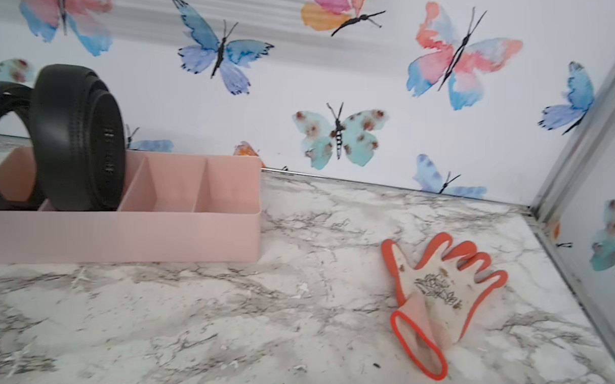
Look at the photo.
- closer to camera: the spot at x=200, y=140 or the spot at x=40, y=374?
- The spot at x=40, y=374
- Tell me which of the spot at x=183, y=299 and the spot at x=276, y=77 sits nearer to the lens.
- The spot at x=183, y=299
- how far away is the spot at x=445, y=225 from the camera in this shot
No need to be exact.
- 507 mm
